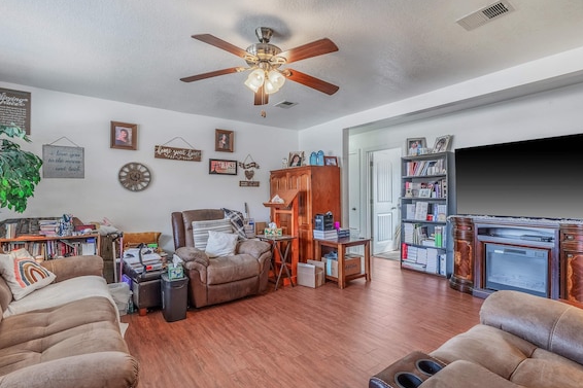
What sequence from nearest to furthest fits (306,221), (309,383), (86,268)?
(309,383) → (86,268) → (306,221)

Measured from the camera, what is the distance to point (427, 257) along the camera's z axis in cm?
451

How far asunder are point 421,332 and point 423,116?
10.7ft

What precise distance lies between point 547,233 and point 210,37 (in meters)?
3.67

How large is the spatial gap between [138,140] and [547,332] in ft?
14.8

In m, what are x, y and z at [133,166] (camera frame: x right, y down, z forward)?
(-2.14, -0.38, 4.07)

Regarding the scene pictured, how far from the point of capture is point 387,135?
5288mm

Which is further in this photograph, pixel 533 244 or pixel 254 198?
pixel 254 198

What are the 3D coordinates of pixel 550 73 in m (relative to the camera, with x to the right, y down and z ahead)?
(2.40, -1.11, 2.71)

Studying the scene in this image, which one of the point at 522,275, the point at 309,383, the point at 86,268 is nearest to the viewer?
the point at 309,383

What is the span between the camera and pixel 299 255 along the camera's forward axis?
14.9ft

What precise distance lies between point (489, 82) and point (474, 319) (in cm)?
243

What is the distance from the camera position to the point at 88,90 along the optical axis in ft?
11.6

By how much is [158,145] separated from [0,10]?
228cm

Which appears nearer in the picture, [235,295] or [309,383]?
[309,383]

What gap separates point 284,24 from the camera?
2198mm

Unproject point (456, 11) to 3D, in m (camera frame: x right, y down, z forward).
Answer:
(1.15, -1.26, 2.04)

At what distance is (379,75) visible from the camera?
123 inches

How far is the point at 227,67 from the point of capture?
291cm

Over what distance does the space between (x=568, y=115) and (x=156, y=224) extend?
5.27 metres

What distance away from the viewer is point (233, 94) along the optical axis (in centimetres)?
365

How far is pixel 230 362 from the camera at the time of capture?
216 centimetres

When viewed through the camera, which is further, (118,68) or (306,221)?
(306,221)
